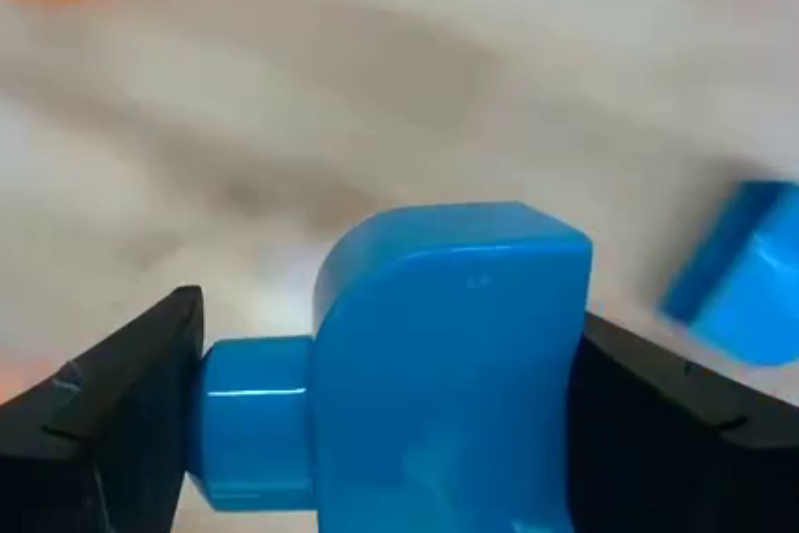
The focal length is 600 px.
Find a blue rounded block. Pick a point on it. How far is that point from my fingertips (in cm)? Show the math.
Where the fingertips would meet: at (374, 318), depth ≈ 10.9 cm
Blue rounded block: at (381, 422), depth ≈ 8.4 cm
Ahead = object depth - fingertip depth = 8.4 - 10.9 = -2.5 cm
Right of the fingertips ≈ -0.1 cm
Down from the fingertips ≈ 1.0 cm
Distance = √(ahead² + right² + down²) = √((-2.5)² + (-0.1)² + 1.0²) = 2.7 cm
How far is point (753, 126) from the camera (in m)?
0.228
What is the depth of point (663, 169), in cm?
23.3
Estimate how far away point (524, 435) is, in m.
0.085
